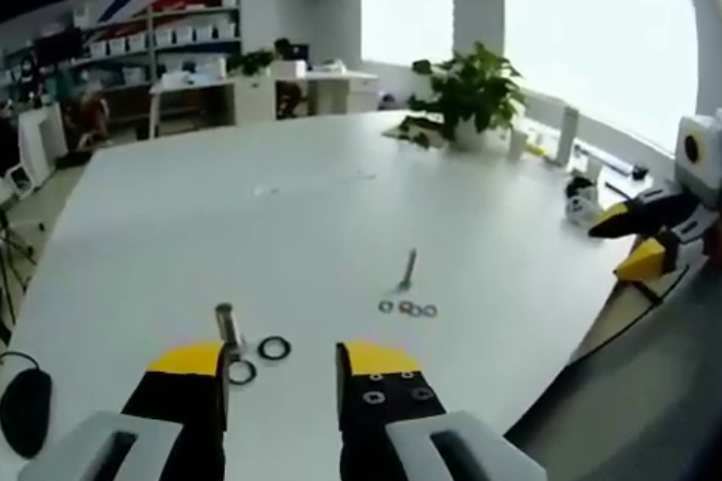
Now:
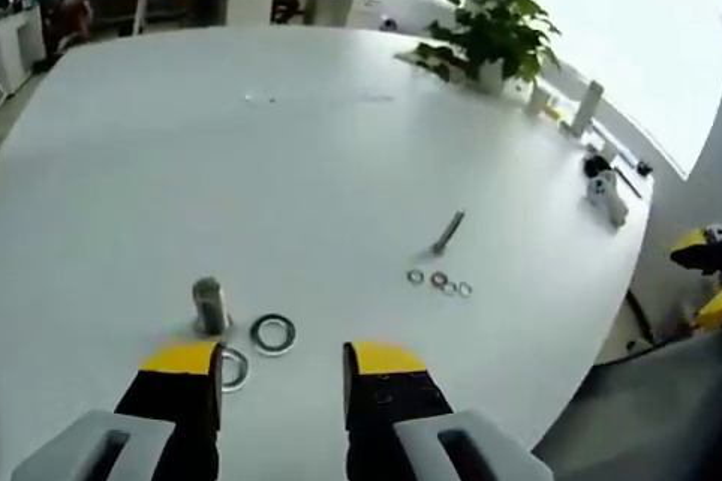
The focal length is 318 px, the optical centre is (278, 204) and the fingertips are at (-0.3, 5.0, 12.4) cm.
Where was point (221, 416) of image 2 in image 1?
[228, 417]
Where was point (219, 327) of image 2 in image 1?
[234, 341]
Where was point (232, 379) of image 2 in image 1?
[242, 379]
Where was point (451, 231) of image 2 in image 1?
[410, 267]
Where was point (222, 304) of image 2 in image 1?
[234, 325]
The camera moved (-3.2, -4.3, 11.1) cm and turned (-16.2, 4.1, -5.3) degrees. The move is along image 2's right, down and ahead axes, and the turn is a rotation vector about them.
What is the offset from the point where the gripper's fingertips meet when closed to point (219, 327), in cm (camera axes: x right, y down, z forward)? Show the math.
Same point in image 1: (234, 341)
Lens distortion: small
Without the rotation = (234, 341) rotated by (16.2, -4.1, 5.3) degrees = (207, 240)
Disparity in y = 240 − 327 = -87 px
Pixels from centre = 240 − 204 = 36 px
Depth = (focal length × move down − pixels from centre × move ahead) ÷ disparity = (318 × (-4.3) − 36 × 11.1) ÷ (-87) = (-1367.4 − 399.6) ÷ (-87) = -1767 ÷ (-87) = 20.3 cm
Right of the camera ≈ -4.0 cm
Down from the camera ≈ 8.4 cm
From the fingertips = (right, down, depth) − fingertips = (-4.0, 8.4, 20.3) − (-0.3, 5.0, 12.4) = (-3.7, 3.4, 7.9) cm
Between the fingers? no
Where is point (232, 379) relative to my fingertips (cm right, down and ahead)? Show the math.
Same point in image 1: (242, 379)
Lens distortion: large, but it has little effect on this depth
Without the rotation = (242, 379) rotated by (16.2, -4.1, 5.3) degrees = (213, 272)
Disparity in y = 272 − 379 = -107 px
Pixels from centre = 272 − 204 = 68 px
Depth = (focal length × move down − pixels from centre × move ahead) ÷ disparity = (318 × (-4.3) − 68 × 11.1) ÷ (-107) = (-1367.4 − 754.8) ÷ (-107) = -2122.2 ÷ (-107) = 19.8 cm
Right of the camera ≈ -3.2 cm
Down from the camera ≈ 12.3 cm
From the fingertips = (right, down, depth) − fingertips = (-3.2, 12.3, 19.8) − (-0.3, 5.0, 12.4) = (-2.9, 7.3, 7.4) cm
Between the fingers? no
